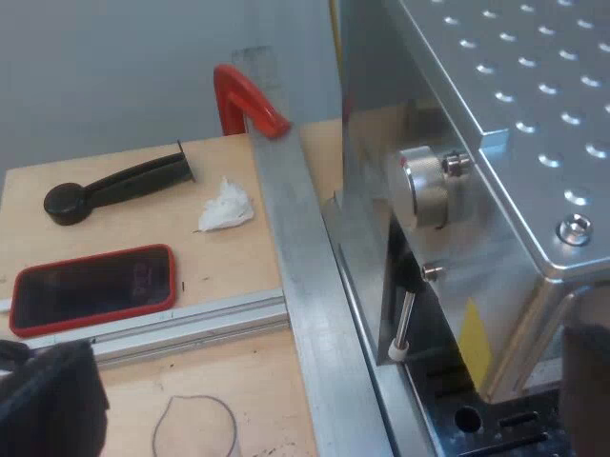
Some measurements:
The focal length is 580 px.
Between the round metal knob at pixel (416,180) and the red clamp at pixel (240,97), how far is it? Reply in plain English. Looks like 44.1 cm.
the white tissue at pixel (230,209), width
Reply in plain English. The white tissue at pixel (230,209): about 4.2 cm.
From this vantage point, how far off is the espresso machine at pixel (467,219)? Reply in plain English. The espresso machine at pixel (467,219) sits about 22.8 cm away.
